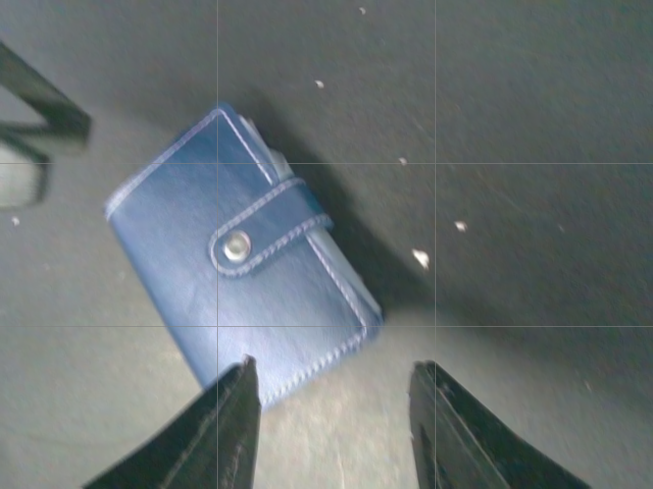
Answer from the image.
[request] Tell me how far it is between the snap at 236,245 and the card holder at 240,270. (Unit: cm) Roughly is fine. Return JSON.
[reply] {"result_cm": 1}
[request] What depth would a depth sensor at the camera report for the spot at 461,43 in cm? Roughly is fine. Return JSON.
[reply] {"result_cm": 14}
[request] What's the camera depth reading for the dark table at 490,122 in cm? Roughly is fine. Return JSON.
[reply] {"result_cm": 14}
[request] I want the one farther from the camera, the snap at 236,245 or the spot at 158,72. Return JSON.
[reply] {"result": "spot at 158,72"}
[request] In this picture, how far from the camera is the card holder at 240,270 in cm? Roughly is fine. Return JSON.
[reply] {"result_cm": 14}
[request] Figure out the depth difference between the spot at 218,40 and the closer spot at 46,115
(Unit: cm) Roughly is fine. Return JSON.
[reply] {"result_cm": 4}
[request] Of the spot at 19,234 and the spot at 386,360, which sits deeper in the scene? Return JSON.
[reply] {"result": "spot at 19,234"}
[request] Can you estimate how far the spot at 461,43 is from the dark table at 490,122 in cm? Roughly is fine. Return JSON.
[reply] {"result_cm": 3}
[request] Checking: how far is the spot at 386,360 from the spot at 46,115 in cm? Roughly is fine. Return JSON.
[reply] {"result_cm": 15}
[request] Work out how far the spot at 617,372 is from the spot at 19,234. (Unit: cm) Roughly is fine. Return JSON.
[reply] {"result_cm": 27}
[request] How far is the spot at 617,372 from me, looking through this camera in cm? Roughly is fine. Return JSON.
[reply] {"result_cm": 13}
